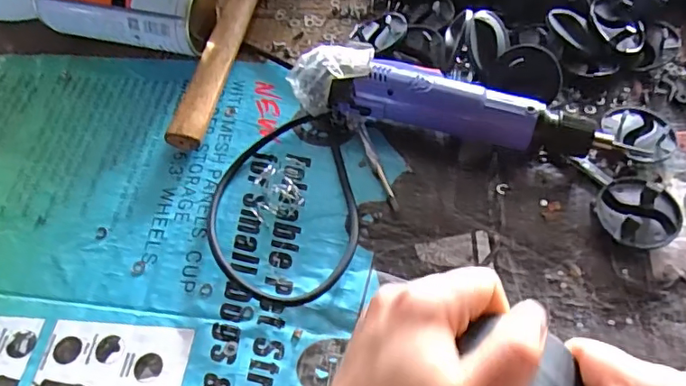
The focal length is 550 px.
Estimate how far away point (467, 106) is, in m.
0.416
